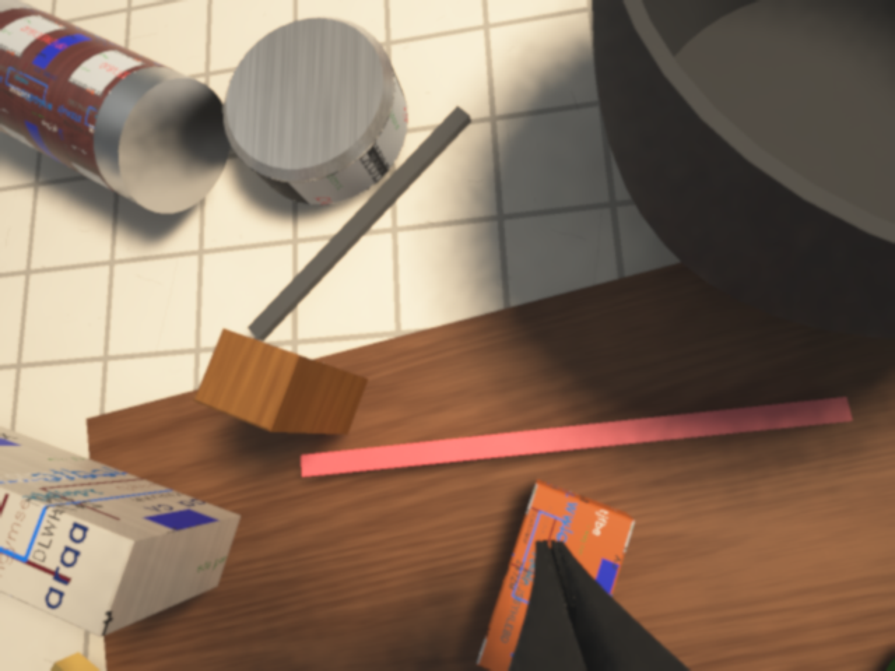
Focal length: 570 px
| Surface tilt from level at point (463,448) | 0 degrees |
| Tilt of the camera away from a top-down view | 15 degrees |
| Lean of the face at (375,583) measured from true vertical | 90 degrees |
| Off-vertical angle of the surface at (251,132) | 90 degrees |
